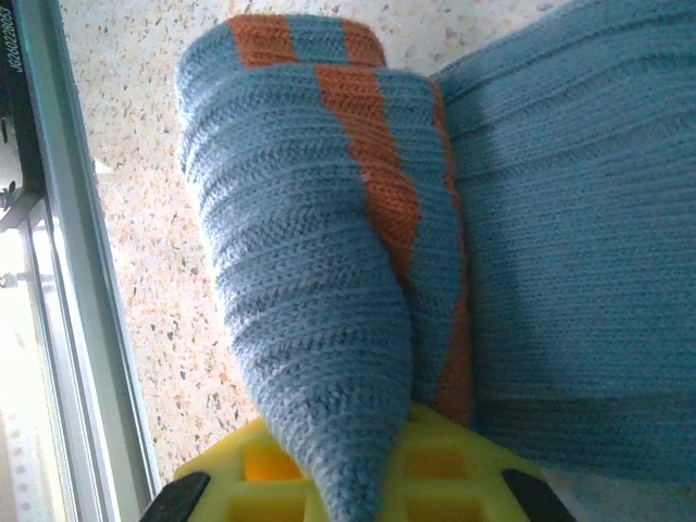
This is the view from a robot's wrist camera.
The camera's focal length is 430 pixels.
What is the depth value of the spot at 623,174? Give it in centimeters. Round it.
7 cm
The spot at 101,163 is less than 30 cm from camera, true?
yes
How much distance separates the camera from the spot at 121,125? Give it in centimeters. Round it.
19 cm
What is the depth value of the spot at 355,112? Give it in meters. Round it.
0.08 m
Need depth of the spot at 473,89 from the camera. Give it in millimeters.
88 mm
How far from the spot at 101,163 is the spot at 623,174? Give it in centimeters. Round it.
21 cm
